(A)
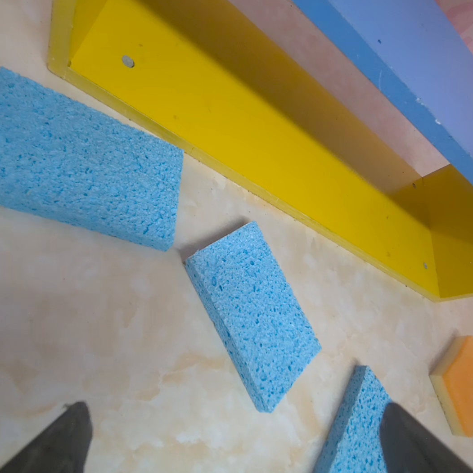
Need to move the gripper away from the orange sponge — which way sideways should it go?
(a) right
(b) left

b

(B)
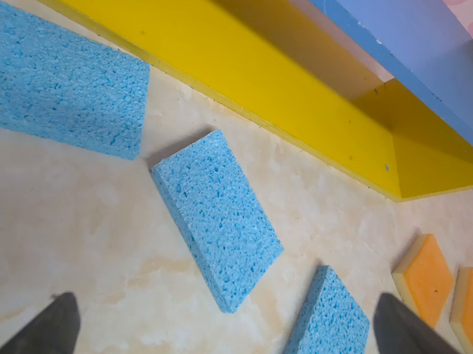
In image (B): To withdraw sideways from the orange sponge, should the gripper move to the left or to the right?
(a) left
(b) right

a

